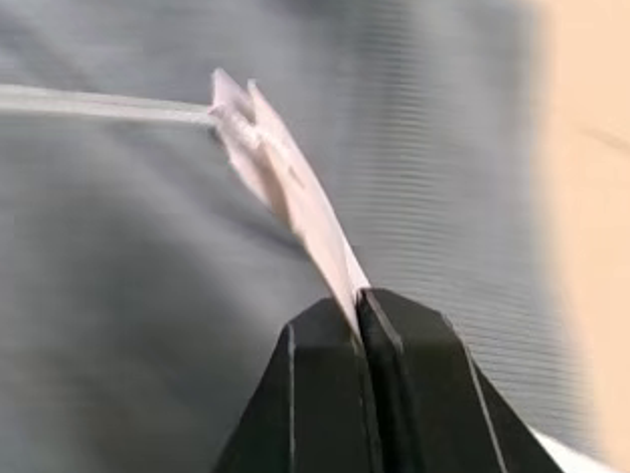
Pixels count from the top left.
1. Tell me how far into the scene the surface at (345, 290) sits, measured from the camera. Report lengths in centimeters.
9.3 centimeters.
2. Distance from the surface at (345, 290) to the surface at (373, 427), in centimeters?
2.5 centimeters.
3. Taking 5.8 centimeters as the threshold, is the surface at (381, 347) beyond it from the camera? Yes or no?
Yes.
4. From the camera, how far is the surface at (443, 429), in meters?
0.068 meters.
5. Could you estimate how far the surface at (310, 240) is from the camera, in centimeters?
9.6 centimeters.
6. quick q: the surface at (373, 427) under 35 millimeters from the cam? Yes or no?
No.
